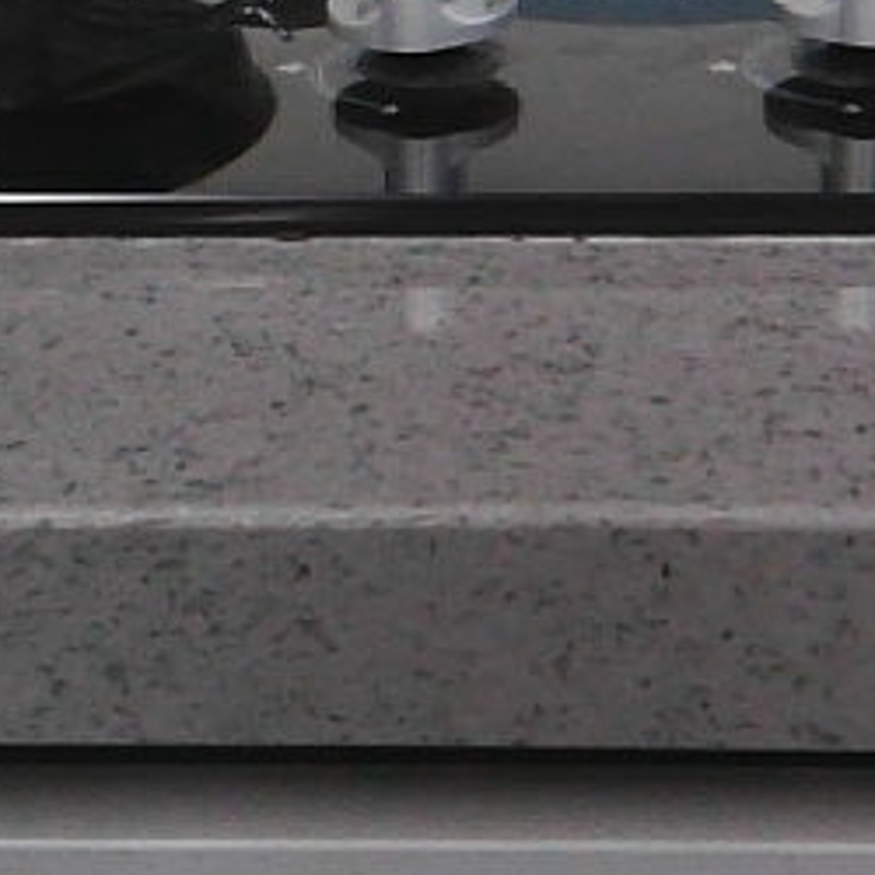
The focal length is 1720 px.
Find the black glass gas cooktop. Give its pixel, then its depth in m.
(642, 85), 0.849 m
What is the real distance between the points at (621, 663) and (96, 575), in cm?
7.4
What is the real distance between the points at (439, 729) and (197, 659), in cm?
3.6
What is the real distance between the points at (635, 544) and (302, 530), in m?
0.045
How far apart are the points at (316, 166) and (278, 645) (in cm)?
64.3
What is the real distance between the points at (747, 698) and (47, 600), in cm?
9.9
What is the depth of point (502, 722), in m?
0.246
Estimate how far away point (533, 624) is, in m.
0.239
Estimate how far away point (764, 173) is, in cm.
86.4
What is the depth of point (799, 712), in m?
0.244
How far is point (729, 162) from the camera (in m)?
0.860
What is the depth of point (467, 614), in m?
0.239
